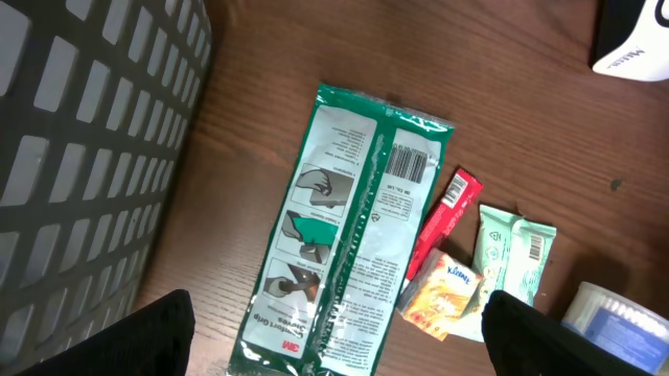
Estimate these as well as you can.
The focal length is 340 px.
> L/R offset to the green packet at x=315, y=325 from the tips?
21 mm left
> How far is the green packet at x=315, y=325 from the tool's pointing line, up or down, in the wrist camera image?
184 mm down
> How far is it, along the gripper's heading, from the fingertips to the green packet at x=315, y=325?
about 159 mm
